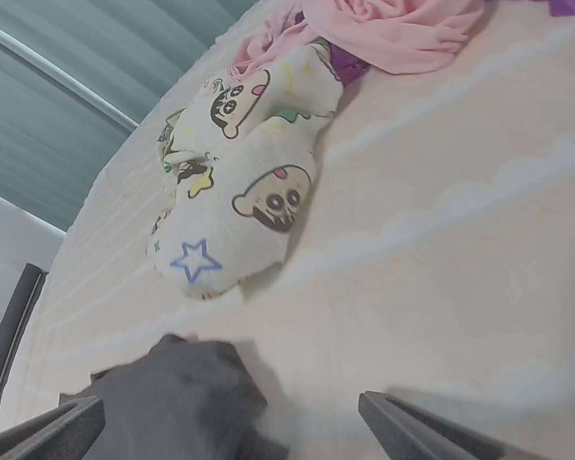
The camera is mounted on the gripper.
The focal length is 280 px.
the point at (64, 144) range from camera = 59.4 inches
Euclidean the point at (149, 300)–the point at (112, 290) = 5.1 inches
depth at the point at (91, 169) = 67.5 inches
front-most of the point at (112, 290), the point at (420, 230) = the point at (420, 230)
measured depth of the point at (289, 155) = 7.0 inches
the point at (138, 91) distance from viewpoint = 53.3 inches
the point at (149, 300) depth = 9.6 inches
